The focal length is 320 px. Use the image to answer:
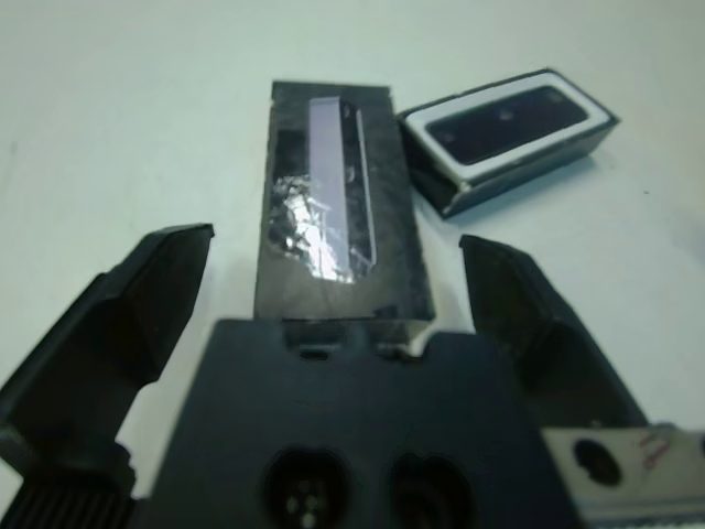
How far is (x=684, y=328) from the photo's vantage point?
15.9 cm

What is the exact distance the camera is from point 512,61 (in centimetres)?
24.8

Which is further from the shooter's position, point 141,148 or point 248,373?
point 141,148

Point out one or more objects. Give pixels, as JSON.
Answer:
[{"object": "lid", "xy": [331, 209]}]

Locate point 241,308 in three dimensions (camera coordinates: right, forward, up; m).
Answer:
(-0.040, 0.137, -0.018)

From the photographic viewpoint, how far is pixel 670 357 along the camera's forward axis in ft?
0.498

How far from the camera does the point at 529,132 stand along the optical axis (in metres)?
0.161

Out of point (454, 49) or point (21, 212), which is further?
point (454, 49)

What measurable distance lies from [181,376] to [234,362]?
0.294 ft

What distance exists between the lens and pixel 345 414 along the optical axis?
0.045 m

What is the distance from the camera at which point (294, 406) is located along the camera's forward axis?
46 millimetres

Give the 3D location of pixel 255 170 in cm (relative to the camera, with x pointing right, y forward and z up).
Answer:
(-4.3, 17.4, 5.2)

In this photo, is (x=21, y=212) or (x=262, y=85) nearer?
(x=21, y=212)

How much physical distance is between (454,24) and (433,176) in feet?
0.655

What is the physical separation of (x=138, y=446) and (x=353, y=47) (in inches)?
10.49

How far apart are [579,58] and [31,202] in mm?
388

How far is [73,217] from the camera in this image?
5.86 inches

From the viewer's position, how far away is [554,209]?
0.593 feet
